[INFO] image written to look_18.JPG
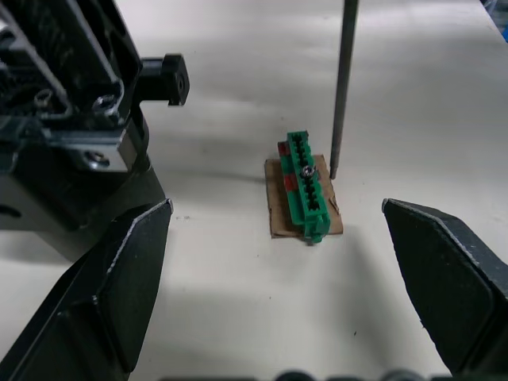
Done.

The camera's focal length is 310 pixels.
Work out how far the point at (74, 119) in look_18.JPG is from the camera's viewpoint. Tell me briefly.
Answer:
About 6.9cm.
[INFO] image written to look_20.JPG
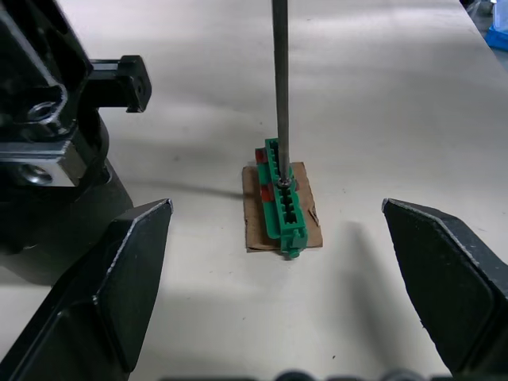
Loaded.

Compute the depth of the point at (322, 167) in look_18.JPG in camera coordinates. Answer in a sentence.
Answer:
It's 13.1cm away.
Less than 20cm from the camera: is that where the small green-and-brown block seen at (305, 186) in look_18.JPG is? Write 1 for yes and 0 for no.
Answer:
1
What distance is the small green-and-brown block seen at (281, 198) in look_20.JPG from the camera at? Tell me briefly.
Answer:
Depth: 10.6cm.
